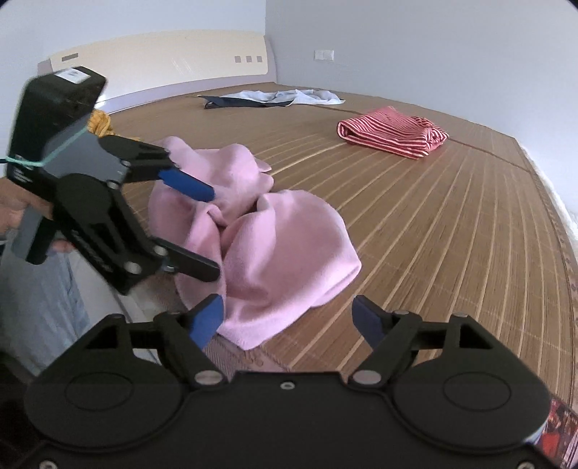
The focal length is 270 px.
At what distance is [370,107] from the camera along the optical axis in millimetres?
1067

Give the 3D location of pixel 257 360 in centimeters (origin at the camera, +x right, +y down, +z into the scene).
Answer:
(-2.0, 8.0, 16.7)

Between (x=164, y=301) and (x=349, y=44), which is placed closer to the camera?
(x=164, y=301)

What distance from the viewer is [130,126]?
0.88 m

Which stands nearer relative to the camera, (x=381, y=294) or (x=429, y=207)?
(x=381, y=294)

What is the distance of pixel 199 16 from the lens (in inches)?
57.17

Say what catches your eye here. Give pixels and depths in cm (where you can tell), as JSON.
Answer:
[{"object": "pink garment", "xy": [274, 248]}, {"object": "bamboo mat", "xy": [451, 216], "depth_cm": 30.7}]

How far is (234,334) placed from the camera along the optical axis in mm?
172

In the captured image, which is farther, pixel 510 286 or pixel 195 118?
pixel 195 118

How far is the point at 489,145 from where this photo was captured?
2.336 feet

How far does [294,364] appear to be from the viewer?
6.45 inches

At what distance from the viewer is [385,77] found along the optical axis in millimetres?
1553

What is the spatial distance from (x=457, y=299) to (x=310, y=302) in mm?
133

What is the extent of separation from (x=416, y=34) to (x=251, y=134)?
1560 mm

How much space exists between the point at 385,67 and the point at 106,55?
6.147ft

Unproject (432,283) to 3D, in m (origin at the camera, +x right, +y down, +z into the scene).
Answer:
(0.130, 0.040, 0.216)

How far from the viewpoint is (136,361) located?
5.7 cm

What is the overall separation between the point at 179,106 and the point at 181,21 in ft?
3.17
